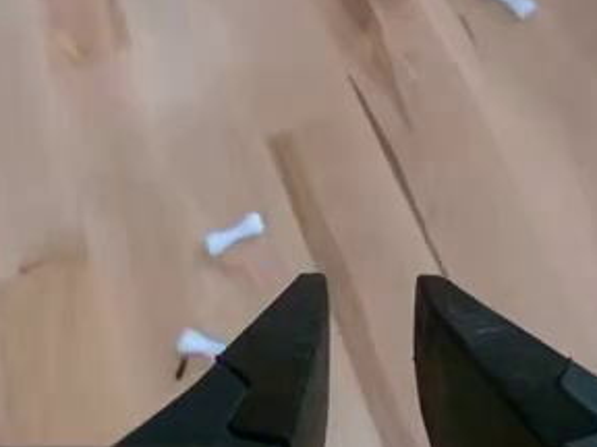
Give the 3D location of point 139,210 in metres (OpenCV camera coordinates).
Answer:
(-0.068, -0.006, 0.292)

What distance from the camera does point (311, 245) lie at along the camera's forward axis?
0.880 feet

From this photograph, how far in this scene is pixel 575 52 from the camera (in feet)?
0.891

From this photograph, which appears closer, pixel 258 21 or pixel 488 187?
pixel 488 187

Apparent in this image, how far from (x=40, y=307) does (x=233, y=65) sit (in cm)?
13.5

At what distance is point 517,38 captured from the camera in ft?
0.919

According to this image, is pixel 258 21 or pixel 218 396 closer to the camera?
pixel 218 396

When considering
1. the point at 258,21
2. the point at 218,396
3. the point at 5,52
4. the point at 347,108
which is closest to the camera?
the point at 218,396

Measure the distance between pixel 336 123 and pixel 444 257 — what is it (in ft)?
0.246

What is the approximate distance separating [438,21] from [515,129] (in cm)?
6.3

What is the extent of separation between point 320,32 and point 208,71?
55mm

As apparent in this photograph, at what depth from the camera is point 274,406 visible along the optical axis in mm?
66

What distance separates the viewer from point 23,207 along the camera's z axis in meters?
0.307

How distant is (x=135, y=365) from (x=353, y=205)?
4.16 inches

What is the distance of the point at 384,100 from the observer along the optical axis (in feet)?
0.933

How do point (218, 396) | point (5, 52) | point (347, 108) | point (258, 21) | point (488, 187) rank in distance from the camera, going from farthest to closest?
1. point (5, 52)
2. point (258, 21)
3. point (347, 108)
4. point (488, 187)
5. point (218, 396)

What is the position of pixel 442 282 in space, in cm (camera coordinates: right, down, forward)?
(2.2, 0.9, 10.2)

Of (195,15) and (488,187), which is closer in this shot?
(488,187)

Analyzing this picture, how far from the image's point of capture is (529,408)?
0.066 meters

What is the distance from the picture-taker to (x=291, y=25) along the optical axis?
31.0 centimetres

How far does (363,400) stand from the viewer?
0.242m

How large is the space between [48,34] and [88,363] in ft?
0.570

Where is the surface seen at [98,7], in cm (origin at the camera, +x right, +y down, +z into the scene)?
(-10.2, -11.0, 34.2)
